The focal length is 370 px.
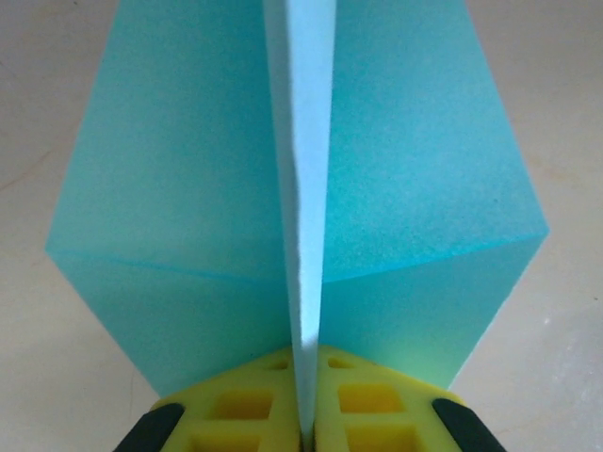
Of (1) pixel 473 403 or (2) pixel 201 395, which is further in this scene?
(1) pixel 473 403

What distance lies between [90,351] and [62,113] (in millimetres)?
59

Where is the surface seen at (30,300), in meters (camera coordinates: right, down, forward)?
(-0.067, 0.019, 0.091)

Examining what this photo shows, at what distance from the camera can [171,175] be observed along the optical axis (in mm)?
76

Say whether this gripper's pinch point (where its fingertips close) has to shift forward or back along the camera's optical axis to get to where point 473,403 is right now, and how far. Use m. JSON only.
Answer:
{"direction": "forward", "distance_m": 0.019}

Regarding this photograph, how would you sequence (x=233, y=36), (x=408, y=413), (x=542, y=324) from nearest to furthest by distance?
(x=408, y=413) < (x=233, y=36) < (x=542, y=324)

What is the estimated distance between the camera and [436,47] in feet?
0.286

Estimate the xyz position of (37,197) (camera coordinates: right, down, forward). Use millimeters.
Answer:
(-62, -7, 86)

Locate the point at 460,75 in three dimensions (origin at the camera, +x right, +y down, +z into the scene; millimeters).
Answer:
(39, -36, 90)

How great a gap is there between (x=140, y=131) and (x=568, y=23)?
0.346 ft

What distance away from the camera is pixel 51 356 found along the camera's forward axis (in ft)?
0.310

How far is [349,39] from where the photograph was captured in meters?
0.082

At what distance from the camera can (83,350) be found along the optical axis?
9.5 cm

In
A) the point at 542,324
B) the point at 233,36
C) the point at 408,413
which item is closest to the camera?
the point at 408,413

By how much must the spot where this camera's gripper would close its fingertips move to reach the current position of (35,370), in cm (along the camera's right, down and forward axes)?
(-7.0, 0.3, 0.1)

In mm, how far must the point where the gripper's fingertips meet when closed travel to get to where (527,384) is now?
72

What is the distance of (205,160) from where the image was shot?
0.077m

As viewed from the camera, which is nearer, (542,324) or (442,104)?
(442,104)

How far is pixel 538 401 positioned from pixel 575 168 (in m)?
0.073

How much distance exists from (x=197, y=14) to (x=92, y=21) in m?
0.022

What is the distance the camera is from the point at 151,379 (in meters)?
0.100

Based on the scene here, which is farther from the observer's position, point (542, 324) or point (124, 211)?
point (542, 324)

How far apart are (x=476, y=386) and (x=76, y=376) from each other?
0.113 m

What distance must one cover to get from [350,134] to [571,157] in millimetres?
65

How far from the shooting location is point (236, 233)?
0.075 meters

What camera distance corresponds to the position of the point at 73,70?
8.1 cm

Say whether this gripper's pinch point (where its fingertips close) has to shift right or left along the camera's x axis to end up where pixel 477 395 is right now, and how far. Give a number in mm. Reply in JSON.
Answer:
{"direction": "right", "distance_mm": 52}
